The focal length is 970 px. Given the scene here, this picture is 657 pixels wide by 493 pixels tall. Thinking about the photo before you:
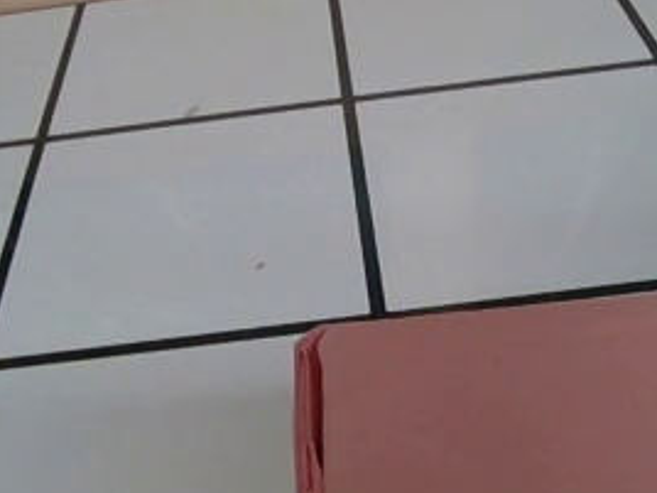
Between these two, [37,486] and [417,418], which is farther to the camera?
[37,486]

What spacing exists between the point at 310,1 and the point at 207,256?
0.147 metres

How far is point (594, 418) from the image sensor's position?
87mm

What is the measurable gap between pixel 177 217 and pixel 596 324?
18.9 centimetres

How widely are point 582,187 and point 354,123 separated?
0.074 m

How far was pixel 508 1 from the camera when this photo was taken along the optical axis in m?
0.350

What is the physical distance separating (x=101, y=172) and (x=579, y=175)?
0.461 feet

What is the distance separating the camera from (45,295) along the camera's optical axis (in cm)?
25.3

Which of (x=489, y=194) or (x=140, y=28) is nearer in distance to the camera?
(x=489, y=194)

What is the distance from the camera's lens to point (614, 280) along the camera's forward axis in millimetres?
234

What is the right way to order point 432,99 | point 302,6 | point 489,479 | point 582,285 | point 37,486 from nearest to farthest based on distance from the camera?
point 489,479, point 37,486, point 582,285, point 432,99, point 302,6

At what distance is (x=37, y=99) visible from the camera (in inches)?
13.12

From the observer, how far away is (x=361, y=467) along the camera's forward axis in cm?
8.4

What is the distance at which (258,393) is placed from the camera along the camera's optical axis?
0.219m

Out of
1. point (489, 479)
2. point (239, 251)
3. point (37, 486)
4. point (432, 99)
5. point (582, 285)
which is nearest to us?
point (489, 479)

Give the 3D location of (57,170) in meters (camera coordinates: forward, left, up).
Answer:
(0.298, 0.083, 0.023)

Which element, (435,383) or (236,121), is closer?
(435,383)

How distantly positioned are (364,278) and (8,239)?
10.5cm

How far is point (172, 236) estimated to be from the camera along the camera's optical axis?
0.876 feet

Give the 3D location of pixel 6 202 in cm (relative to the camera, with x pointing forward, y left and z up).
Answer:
(28.9, 9.6, 1.3)

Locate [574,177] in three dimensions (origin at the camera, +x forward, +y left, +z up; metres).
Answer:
(0.267, -0.068, 0.019)

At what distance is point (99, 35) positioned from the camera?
1.201ft

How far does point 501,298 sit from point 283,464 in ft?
0.225
